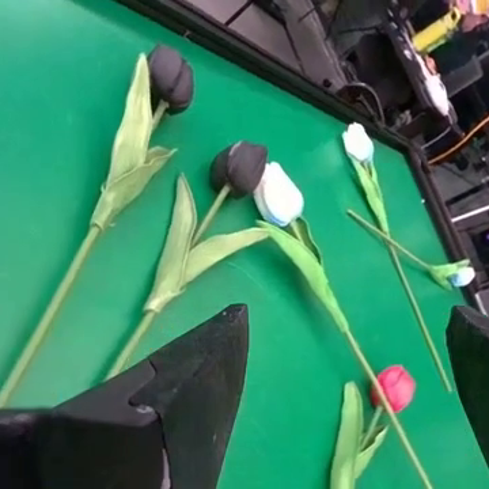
- If the robot exchanged the positions of the green leaf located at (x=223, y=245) and the red flower located at (x=394, y=378), would the green leaf appear on the left or right of the red flower located at (x=394, y=378)?
- right
- If the green leaf slid into the red flower located at (x=394, y=378), which way would the red flower located at (x=394, y=378) get knocked from the camera's view, right or left?
- right
